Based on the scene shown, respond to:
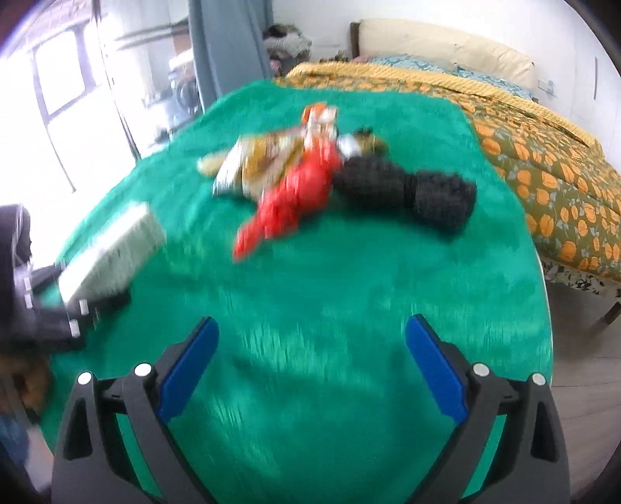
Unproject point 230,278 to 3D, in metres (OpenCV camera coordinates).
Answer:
(-0.055, 0.016, 0.159)

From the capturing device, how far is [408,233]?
17.4cm

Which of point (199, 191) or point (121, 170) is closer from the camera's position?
point (199, 191)

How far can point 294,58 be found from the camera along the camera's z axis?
1.600 meters

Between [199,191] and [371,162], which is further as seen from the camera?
[199,191]

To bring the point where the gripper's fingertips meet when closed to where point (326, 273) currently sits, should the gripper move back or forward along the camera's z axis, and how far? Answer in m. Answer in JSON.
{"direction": "forward", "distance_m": 0.026}

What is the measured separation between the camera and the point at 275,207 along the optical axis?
161mm

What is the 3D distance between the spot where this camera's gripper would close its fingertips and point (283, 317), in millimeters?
18

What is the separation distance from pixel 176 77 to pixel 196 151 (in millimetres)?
2470

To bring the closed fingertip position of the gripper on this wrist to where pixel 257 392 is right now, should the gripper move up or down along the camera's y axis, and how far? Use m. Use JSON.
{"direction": "down", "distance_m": 0.034}

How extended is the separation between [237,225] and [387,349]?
0.154m

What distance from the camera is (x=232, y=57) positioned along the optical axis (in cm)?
120.2

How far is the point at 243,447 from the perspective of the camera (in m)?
0.086

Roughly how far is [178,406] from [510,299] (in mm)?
193

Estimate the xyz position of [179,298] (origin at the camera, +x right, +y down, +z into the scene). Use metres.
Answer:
(-0.093, 0.031, 0.151)

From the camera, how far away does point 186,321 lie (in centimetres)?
13.8

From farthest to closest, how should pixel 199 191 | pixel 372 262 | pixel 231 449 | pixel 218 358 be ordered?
pixel 199 191 > pixel 372 262 > pixel 218 358 > pixel 231 449

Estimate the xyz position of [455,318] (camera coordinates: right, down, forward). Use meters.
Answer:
(0.088, 0.038, 0.121)

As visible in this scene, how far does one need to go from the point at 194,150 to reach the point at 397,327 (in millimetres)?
413

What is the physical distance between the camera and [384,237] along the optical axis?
174 mm

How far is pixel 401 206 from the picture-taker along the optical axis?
171mm

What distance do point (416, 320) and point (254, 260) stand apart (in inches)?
4.58

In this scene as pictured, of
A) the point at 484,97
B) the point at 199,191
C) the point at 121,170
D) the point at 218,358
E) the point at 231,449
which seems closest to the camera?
the point at 231,449

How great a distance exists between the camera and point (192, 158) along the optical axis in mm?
333

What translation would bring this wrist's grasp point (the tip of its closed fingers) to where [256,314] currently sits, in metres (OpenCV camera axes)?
(-0.034, -0.001, 0.010)

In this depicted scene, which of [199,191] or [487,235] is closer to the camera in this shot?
[487,235]

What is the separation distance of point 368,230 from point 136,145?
5.406 feet
